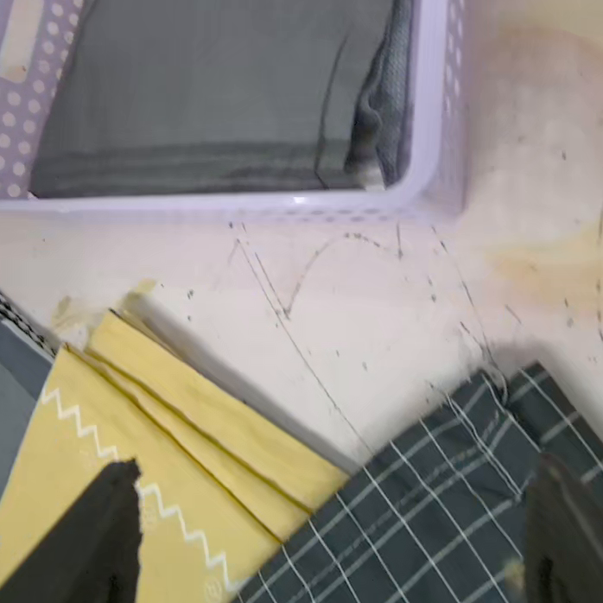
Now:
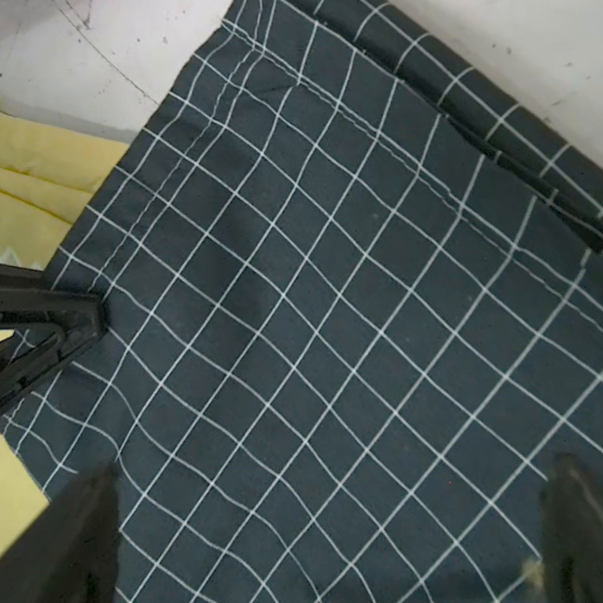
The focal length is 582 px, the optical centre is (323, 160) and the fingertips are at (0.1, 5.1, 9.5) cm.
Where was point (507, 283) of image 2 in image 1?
out of view
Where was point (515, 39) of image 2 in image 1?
out of view
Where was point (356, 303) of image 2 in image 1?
out of view
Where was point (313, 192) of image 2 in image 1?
[510, 596]
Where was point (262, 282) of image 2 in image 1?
out of view
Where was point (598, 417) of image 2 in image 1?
out of view
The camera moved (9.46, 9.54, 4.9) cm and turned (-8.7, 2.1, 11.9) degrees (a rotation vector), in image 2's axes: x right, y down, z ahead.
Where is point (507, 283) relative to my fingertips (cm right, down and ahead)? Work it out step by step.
Same point in image 1: out of view, so can't triangulate
Depth by eye: about 16.9 cm
Right of the camera: about 5.4 cm
Down from the camera: about 3.3 cm
Offset = (right, down, depth) - fingertips = (5.4, 3.3, 16.9) - (0.1, 5.1, 9.5) = (5.3, -1.8, 7.4) cm
Between the fingers? no
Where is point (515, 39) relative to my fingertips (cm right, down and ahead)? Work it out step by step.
Same point in image 1: out of view, so can't triangulate
Depth by eye: about 18.1 cm
Right of the camera: about 6.0 cm
Down from the camera: about -3.5 cm
Offset = (right, down, depth) - fingertips = (6.0, -3.5, 18.1) - (0.1, 5.1, 9.5) = (5.9, -8.6, 8.6) cm
Between the fingers? no
